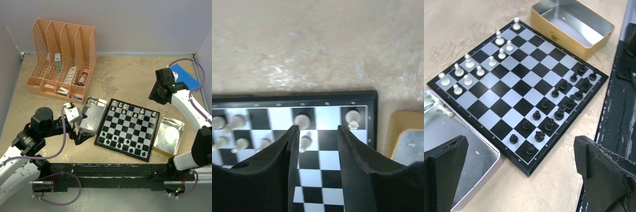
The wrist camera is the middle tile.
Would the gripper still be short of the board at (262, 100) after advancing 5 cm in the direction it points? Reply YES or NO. YES
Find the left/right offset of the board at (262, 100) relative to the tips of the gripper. 2.9 in left
